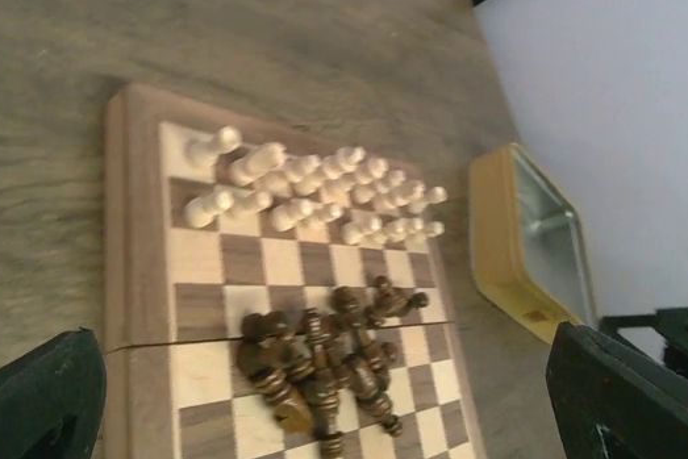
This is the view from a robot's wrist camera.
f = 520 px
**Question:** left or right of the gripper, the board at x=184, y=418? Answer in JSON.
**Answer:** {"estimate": "left"}

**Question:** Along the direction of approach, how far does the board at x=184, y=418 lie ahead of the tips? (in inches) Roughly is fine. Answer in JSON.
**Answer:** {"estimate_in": 4}

